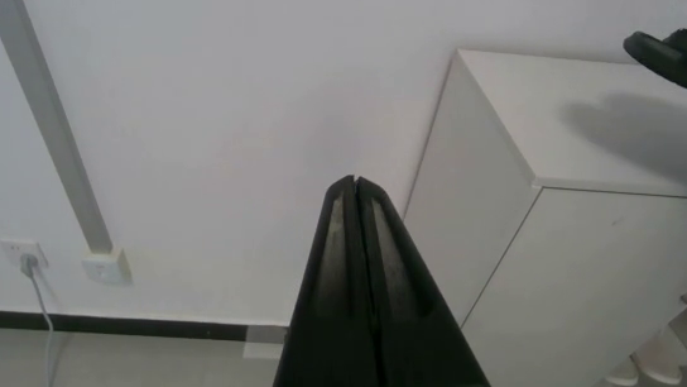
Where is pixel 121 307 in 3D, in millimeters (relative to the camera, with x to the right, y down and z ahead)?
(-392, 201, 693)

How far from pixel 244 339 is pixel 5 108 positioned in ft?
1.718

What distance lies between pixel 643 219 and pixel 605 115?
0.322 feet

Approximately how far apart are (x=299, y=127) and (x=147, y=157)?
20.0cm

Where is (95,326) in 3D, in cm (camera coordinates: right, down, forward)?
(-45.4, 24.3, 71.2)

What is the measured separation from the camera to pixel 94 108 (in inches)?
18.32

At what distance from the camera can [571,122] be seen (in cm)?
33.8

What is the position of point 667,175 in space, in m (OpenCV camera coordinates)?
(0.224, -0.012, 0.295)

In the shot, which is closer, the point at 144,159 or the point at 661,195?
the point at 661,195

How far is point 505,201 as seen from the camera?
12.35 inches

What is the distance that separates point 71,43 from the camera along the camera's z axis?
42.1 cm

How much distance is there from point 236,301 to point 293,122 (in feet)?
1.195

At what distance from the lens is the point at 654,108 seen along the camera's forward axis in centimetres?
38.4

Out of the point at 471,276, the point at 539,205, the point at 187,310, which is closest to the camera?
the point at 539,205

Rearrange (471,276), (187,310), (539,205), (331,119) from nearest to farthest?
(539,205) → (471,276) → (331,119) → (187,310)

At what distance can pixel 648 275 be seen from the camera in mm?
353

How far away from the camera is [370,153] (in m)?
0.527

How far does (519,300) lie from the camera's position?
1.183 feet

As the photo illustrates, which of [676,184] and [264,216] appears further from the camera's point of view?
[264,216]

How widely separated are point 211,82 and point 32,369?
623 millimetres

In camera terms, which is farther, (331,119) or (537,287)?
(331,119)

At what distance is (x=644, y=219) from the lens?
12.06 inches

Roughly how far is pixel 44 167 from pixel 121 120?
0.137 m
